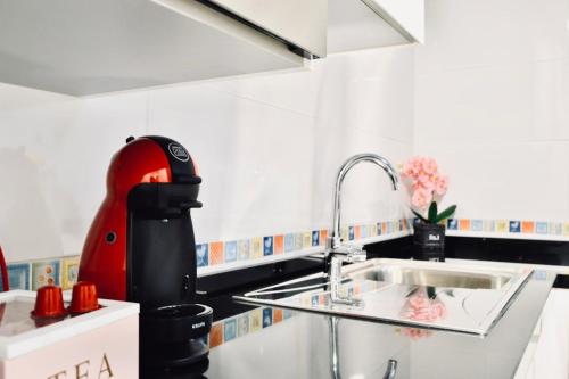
How far away does the red coffee capsule at (49, 303) sit from the point where this was shot? Answer: 83.6 cm.
Who's farther from the camera here, the red coffee machine at (151, 249) or the black vase at (428, 241)? Answer: The black vase.
How far away from the viewer does the spot at (122, 227) sit? Answer: 99.7 cm.
What depth would a depth sensor at the camera report for the spot at (183, 187)? Answer: 100.9 cm.
Answer this for the image: the spot at (277, 83) closer to the camera than the spot at (17, 99)? Write 1 for yes and 0 for no. Answer: 0
